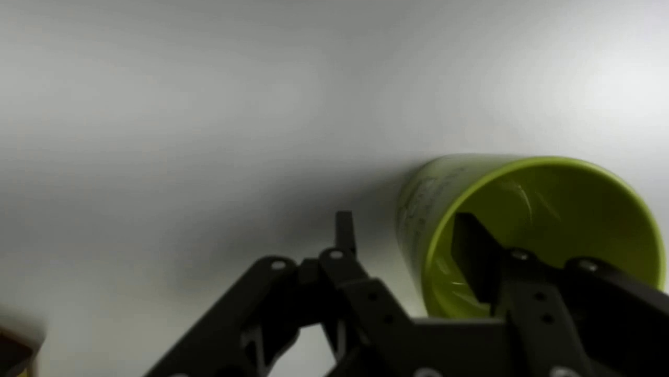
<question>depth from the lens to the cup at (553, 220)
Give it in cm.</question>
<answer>19.2cm</answer>
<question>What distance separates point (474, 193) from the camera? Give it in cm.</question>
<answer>21.9cm</answer>
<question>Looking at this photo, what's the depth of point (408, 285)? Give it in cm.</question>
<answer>23.6cm</answer>
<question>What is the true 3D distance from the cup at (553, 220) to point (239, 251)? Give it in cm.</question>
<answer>17.6cm</answer>
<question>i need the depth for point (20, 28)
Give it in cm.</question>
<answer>22.0cm</answer>
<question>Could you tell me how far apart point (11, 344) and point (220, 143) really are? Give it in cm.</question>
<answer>18.8cm</answer>
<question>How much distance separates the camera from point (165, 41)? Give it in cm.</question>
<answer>21.8cm</answer>
